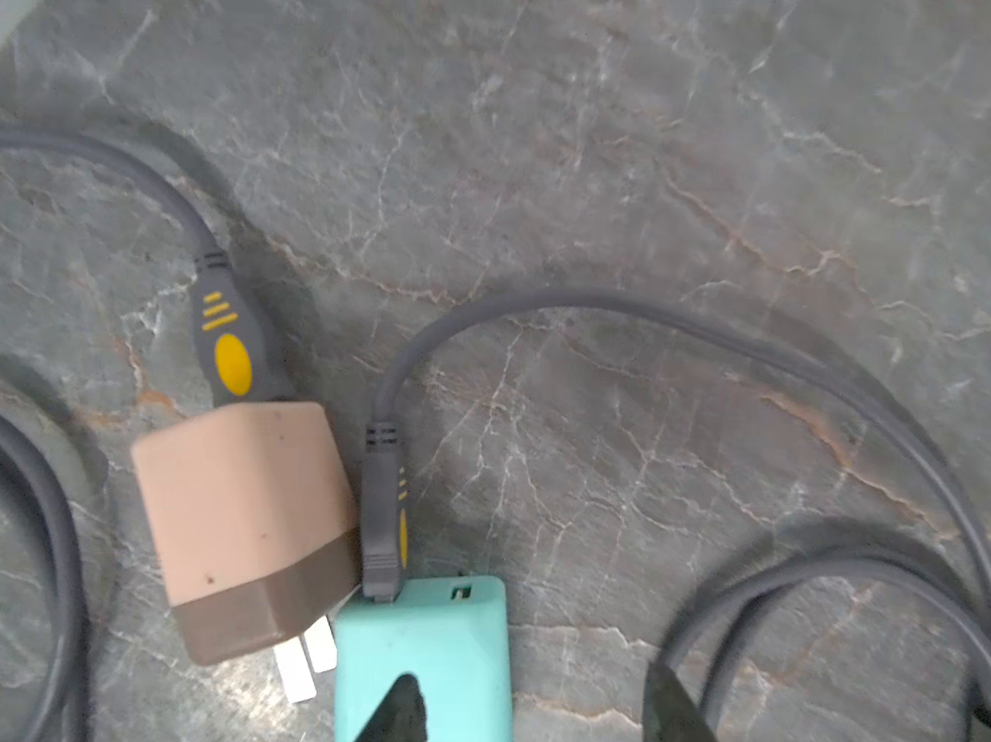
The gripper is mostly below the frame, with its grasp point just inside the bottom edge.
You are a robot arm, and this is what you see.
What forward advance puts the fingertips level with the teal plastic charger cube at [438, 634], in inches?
roughly 0.8 inches
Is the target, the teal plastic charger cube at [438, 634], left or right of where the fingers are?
left
